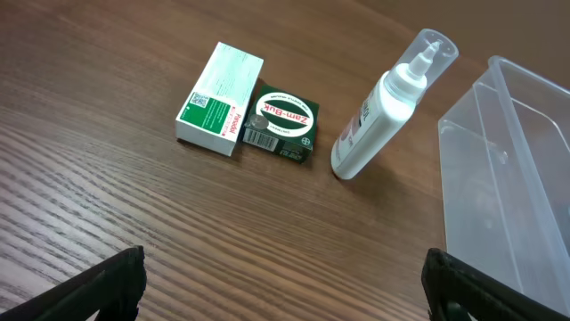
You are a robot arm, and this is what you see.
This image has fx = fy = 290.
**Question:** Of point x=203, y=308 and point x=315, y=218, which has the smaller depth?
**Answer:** point x=203, y=308

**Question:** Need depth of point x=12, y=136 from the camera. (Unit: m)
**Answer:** 0.208

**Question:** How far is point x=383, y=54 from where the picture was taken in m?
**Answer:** 0.453

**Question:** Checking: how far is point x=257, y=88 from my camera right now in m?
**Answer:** 0.317

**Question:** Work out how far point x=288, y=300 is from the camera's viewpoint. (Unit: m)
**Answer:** 0.205

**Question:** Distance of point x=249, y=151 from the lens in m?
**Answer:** 0.267

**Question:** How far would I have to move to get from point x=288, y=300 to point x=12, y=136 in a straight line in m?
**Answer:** 0.232

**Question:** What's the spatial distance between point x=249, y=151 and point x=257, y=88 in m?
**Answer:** 0.086

